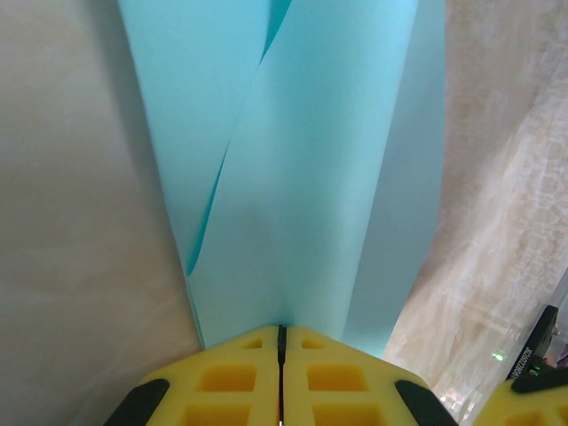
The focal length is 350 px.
Can you tell me whether the spot at <74, 383> or the paper dart near <311, 177> is closer to the camera?
The spot at <74, 383>.
How far does the spot at <142, 311> lie from the point of view of this shot?
About 6.6 centimetres.
Guess how far the spot at <362, 171> is from the lens.
About 9.5 centimetres.
What's the distance between the spot at <183, 234> and the paper dart near <311, 177>?
About 3.3 centimetres.
How far is the spot at <205, 410> from where the picture was taken?
About 5.8 centimetres.
Depth to the spot at <261, 215>, please.
About 7.8 centimetres.
Please report the distance between the lens and the spot at <183, 234>.
About 6.8 centimetres.
how about the spot at <394, 383>, is it farther than 3 centimetres from the camera
Yes.
